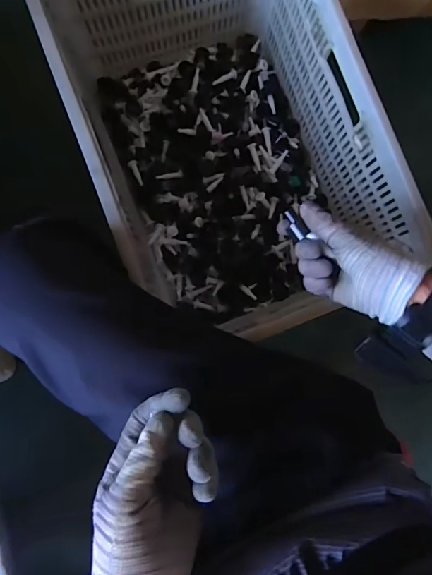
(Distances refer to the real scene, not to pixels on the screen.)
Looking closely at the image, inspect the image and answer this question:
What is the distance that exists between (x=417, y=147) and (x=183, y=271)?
2.886 ft

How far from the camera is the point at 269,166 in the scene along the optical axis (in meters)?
0.84

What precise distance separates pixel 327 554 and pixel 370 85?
1.870 ft

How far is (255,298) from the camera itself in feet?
2.67

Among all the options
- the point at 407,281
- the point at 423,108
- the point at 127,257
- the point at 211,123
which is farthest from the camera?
the point at 423,108

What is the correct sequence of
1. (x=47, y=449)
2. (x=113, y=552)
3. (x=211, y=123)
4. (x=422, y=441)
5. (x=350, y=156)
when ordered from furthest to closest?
(x=422, y=441)
(x=211, y=123)
(x=47, y=449)
(x=350, y=156)
(x=113, y=552)

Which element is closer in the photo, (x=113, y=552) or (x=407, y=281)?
(x=113, y=552)

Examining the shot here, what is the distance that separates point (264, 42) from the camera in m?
0.85

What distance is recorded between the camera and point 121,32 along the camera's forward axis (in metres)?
0.74

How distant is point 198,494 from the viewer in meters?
0.29

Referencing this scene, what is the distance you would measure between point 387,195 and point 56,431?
707mm

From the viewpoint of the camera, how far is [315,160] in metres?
0.81

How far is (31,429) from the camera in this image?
0.73 meters

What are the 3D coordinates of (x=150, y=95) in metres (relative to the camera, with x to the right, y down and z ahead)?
(-0.137, -0.408, 0.844)

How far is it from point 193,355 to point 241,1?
2.346 ft

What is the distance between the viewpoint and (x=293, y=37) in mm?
715

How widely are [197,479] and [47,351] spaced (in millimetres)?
175

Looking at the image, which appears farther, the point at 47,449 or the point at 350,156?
the point at 47,449

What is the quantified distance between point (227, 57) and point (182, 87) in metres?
0.13

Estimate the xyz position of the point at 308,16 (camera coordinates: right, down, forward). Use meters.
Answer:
(0.151, -0.439, 0.629)

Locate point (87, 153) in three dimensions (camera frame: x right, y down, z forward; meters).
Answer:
(-0.172, -0.182, 0.545)

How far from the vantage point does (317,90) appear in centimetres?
68.9

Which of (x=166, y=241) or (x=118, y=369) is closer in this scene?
(x=118, y=369)
